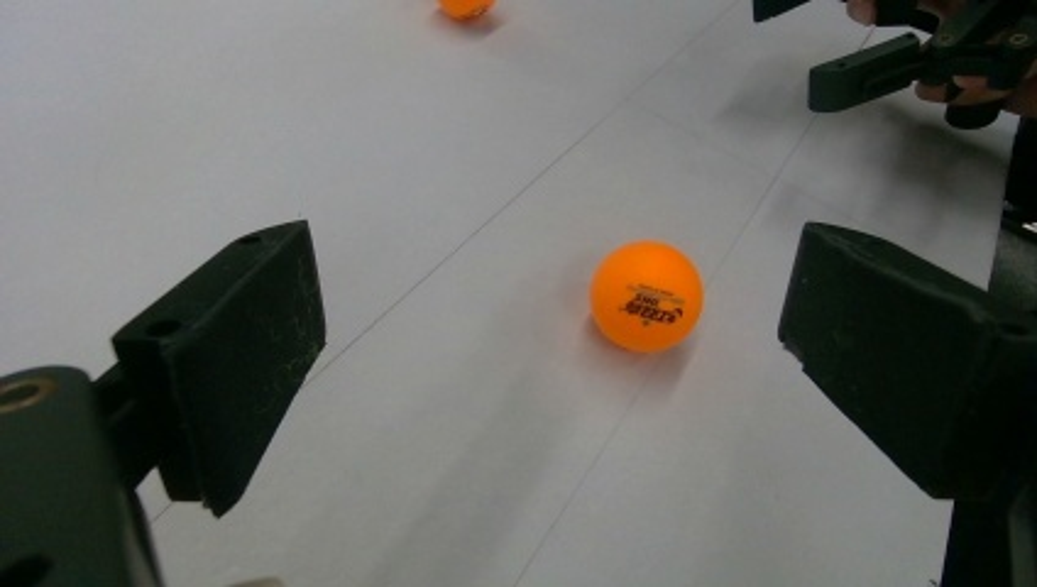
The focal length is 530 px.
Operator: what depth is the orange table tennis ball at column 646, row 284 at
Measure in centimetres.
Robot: 17.6 cm.
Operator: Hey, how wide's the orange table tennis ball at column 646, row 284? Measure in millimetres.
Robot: 38 mm.
